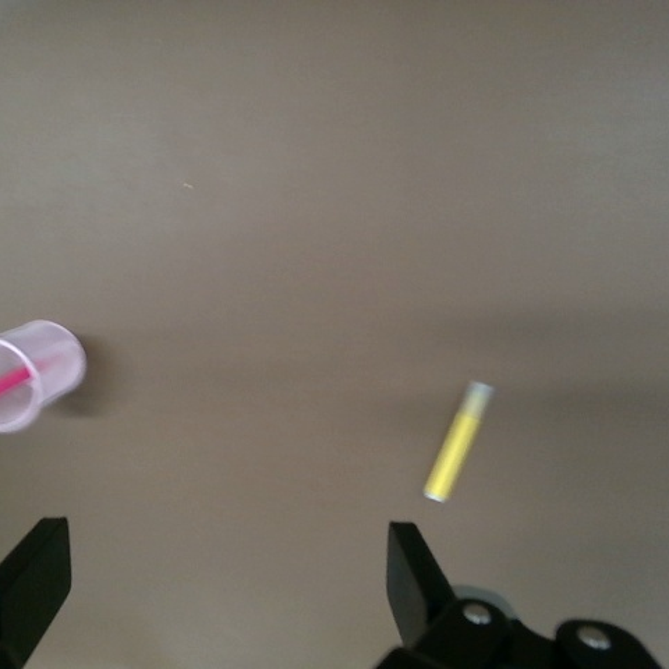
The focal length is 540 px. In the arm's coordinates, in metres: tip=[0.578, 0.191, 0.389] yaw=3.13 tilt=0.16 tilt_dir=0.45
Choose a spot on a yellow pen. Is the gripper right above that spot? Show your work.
Yellow pen: pixel (466, 424)
Going straight down, the gripper lands at: (311, 323)
Error right in the image ≈ 0.156 m
Error up in the image ≈ -0.100 m
Image right, in the arm's axes = (cos(yaw), sin(yaw)) = (cos(3.13), sin(3.13)) = (-1.000, 0.012)
Image up, in the arm's axes = (-sin(yaw), cos(yaw)) = (-0.012, -1.000)
Move = error right × image right + error up × image up = 0.156 × (-1.000, 0.012) + (-0.100) × (-0.012, -1.000) = (-0.155, 0.102) m
New position = tip + move = (0.578, 0.191) + (-0.155, 0.102) = (0.423, 0.293) m
Length of the move = √((-0.155)² + 0.102²) = 0.186 m
Lined up (within 0.02 m)? 0.186 ≥ 0.02, so no
